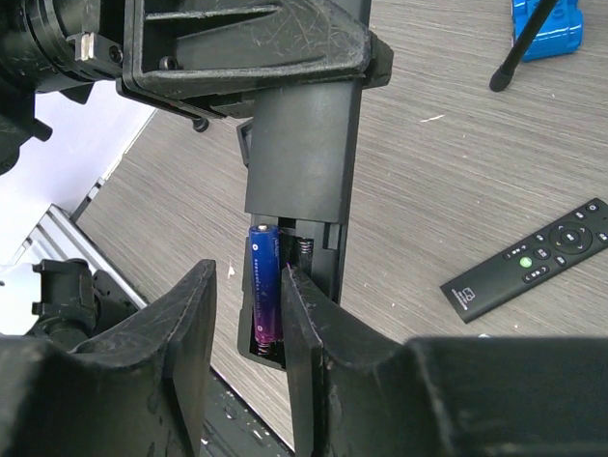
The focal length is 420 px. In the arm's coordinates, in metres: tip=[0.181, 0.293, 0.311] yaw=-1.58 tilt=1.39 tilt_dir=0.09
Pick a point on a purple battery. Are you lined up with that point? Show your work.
Purple battery: at (264, 293)
Where the gripper would land if lowered vertically: (247, 273)
Error right in the image ≈ 0.005 m
Error up in the image ≈ -0.007 m
Image right, in the arm's axes = (cos(yaw), sin(yaw)) = (cos(-1.58), sin(-1.58)) = (-0.009, -1.000)
Image up, in the arm's axes = (-sin(yaw), cos(yaw)) = (1.000, -0.009)
Move = error right × image right + error up × image up = 0.005 × (-0.009, -1.000) + (-0.007) × (1.000, -0.009) = (-0.007, -0.005) m
Target = tip + move = (0.181, 0.293) + (-0.007, -0.005) = (0.174, 0.288) m
Length of the move = √((-0.007)² + (-0.005)²) = 0.009 m
Lined up (within 0.02 m)? 0.009 < 0.02, so yes
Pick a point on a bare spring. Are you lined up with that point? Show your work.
Bare spring: at (305, 247)
Where the gripper would land if lowered vertically: (247, 273)
Error right in the image ≈ 0.023 m
Error up in the image ≈ 0.005 m
Image right, in the arm's axes = (cos(yaw), sin(yaw)) = (cos(-1.58), sin(-1.58)) = (-0.009, -1.000)
Image up, in the arm's axes = (-sin(yaw), cos(yaw)) = (1.000, -0.009)
Move = error right × image right + error up × image up = 0.023 × (-0.009, -1.000) + 0.005 × (1.000, -0.009) = (0.005, -0.023) m
Target = tip + move = (0.181, 0.293) + (0.005, -0.023) = (0.186, 0.270) m
Length of the move = √(0.005² + (-0.023)²) = 0.024 m
Lined up (within 0.02 m)? 0.024 ≥ 0.02, so no
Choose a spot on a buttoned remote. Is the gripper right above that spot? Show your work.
Buttoned remote: at (538, 259)
Where the gripper would land if lowered vertically: (247, 273)
Error right in the image ≈ 0.126 m
Error up in the image ≈ 0.087 m
Image right, in the arm's axes = (cos(yaw), sin(yaw)) = (cos(-1.58), sin(-1.58)) = (-0.009, -1.000)
Image up, in the arm's axes = (-sin(yaw), cos(yaw)) = (1.000, -0.009)
Move = error right × image right + error up × image up = 0.126 × (-0.009, -1.000) + 0.087 × (1.000, -0.009) = (0.086, -0.127) m
Target = tip + move = (0.181, 0.293) + (0.086, -0.127) = (0.267, 0.166) m
Length of the move = √(0.086² + (-0.127)²) = 0.153 m
Lined up (within 0.02 m)? 0.153 ≥ 0.02, so no
